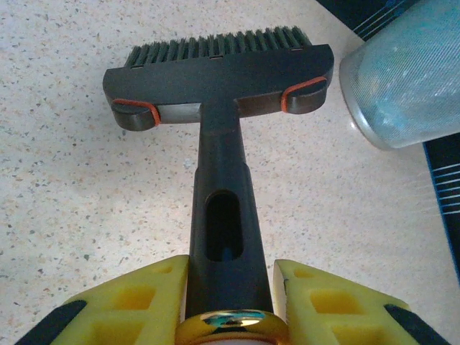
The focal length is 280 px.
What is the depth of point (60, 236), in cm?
19.4
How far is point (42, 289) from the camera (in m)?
0.18
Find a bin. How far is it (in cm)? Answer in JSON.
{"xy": [407, 78], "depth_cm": 43.1}
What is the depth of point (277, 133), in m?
0.37
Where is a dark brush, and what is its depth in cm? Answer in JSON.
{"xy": [219, 78], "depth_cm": 15.2}
